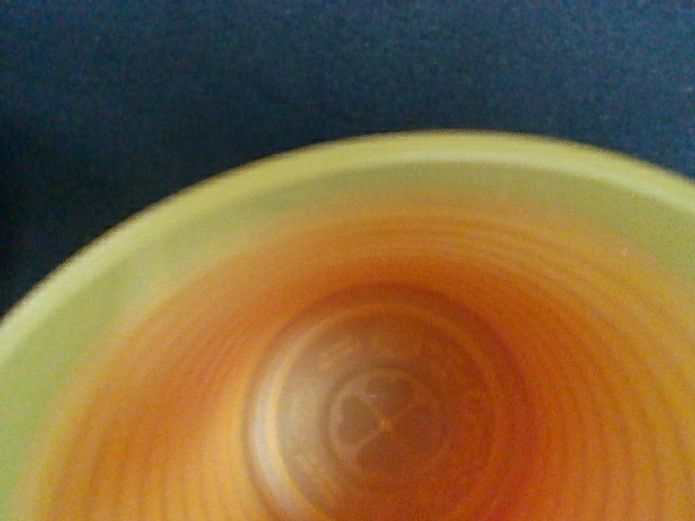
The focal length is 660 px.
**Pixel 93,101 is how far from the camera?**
Pixel 93,101 sits about 14.3 cm away.

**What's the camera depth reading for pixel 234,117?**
About 14.3 cm from the camera.

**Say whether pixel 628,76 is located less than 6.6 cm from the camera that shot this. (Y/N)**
N

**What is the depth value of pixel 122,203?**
Estimated at 14.3 cm.

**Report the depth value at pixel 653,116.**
Its depth is about 14.2 cm.

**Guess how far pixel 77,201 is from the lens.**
Pixel 77,201 sits about 14.3 cm away.

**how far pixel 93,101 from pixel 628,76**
roughly 11.4 cm

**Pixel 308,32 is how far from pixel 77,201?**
~6.2 cm

